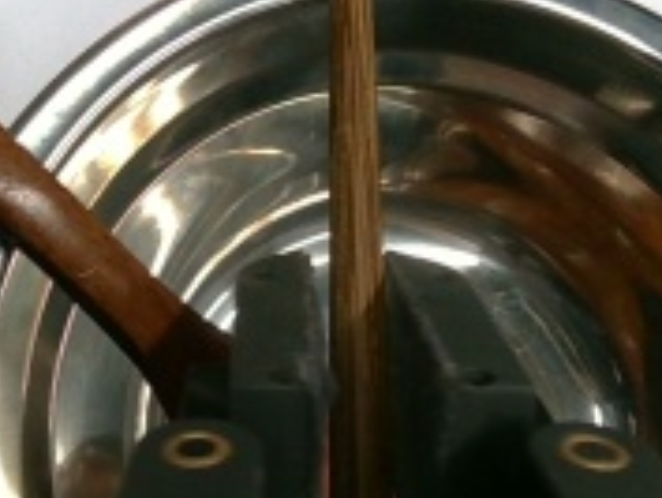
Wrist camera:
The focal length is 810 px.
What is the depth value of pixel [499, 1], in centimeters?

~12.7cm

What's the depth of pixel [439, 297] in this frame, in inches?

~3.8in

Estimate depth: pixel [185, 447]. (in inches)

~2.8in

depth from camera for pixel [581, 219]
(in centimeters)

~14.4cm

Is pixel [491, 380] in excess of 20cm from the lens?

no

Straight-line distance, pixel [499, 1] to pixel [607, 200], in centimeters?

~3.9cm

